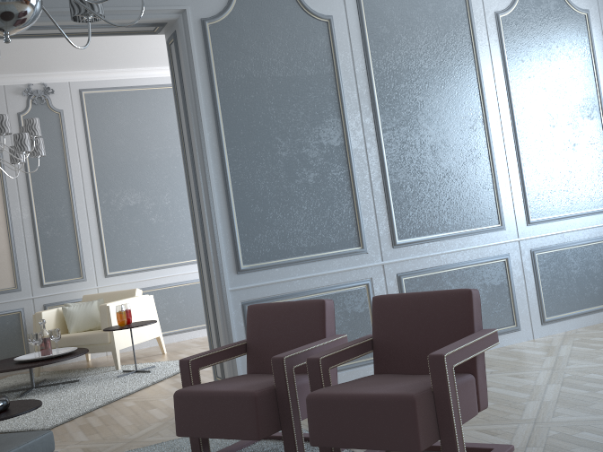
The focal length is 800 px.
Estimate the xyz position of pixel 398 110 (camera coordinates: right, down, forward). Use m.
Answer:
(0.60, -0.72, 4.90)

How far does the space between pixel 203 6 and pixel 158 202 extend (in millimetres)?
3767

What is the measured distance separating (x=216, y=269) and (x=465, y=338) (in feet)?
6.22

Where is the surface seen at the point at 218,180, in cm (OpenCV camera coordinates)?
(-46, -25, 443)

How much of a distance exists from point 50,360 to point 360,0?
3456mm

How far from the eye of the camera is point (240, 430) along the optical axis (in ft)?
9.96

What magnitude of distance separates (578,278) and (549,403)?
6.57 feet

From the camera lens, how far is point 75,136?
771cm

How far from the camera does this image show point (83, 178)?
7.71 m

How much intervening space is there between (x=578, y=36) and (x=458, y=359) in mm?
3626

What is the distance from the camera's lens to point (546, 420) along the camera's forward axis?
10.9 feet

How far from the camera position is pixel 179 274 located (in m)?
8.01

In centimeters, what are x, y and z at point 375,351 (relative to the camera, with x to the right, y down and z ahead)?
(30, 50, 318)

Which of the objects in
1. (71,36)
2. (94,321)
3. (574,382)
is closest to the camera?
(574,382)

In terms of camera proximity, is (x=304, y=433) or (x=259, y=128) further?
(x=259, y=128)

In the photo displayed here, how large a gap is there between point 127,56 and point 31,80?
99 centimetres

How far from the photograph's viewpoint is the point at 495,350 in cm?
502

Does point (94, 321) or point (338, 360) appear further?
point (94, 321)

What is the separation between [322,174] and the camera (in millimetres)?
4676

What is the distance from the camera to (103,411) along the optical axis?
4965mm

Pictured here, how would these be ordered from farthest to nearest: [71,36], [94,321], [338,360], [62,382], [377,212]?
[94,321]
[62,382]
[377,212]
[71,36]
[338,360]

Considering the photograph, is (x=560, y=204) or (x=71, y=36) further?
(x=560, y=204)

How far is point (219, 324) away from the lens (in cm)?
442
